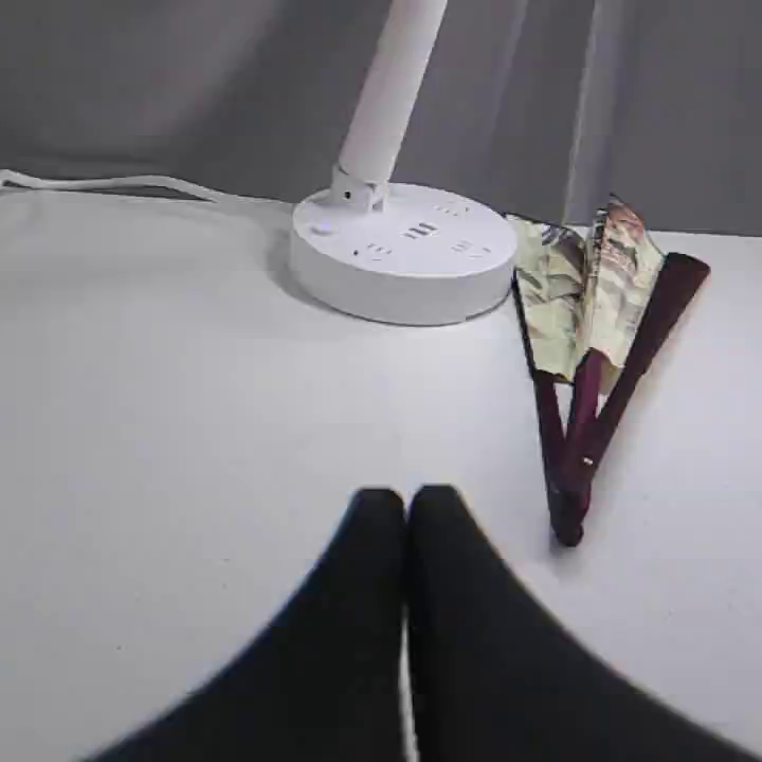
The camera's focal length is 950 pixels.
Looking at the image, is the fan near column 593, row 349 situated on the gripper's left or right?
Right

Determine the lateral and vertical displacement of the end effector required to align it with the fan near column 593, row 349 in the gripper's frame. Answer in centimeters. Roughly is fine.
11 centimeters right / 12 centimeters down

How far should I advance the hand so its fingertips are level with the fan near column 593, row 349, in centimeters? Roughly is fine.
39 centimeters

